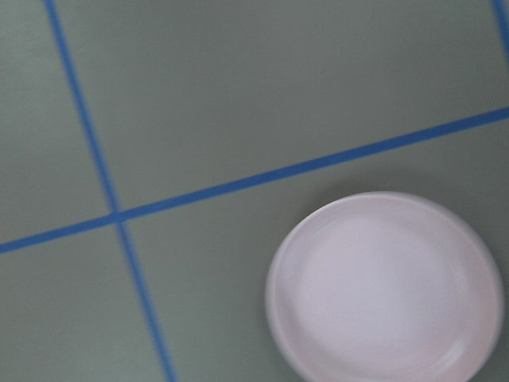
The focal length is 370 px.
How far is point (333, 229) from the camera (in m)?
0.346
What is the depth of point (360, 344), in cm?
35.1
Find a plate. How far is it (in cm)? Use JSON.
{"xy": [384, 290], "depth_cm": 34.7}
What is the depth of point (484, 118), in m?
0.333
